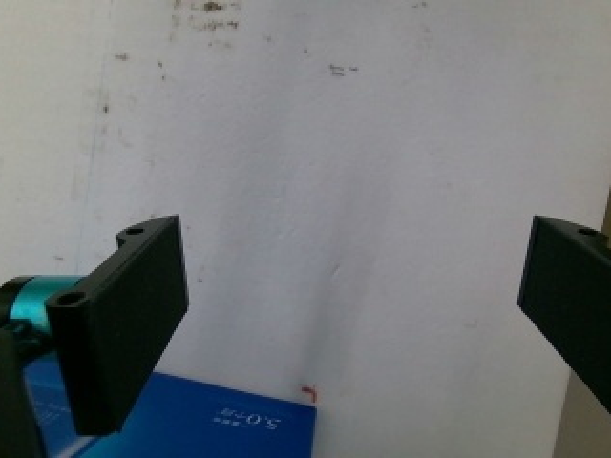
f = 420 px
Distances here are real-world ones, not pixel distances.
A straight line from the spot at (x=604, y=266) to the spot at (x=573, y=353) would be 2.1cm long.
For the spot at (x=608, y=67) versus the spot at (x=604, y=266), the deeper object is the spot at (x=608, y=67).
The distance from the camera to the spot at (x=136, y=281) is 8.1cm.
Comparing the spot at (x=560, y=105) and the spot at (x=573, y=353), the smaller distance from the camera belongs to the spot at (x=573, y=353).
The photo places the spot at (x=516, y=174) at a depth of 23.1cm.
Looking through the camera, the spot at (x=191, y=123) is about 24.3cm away.
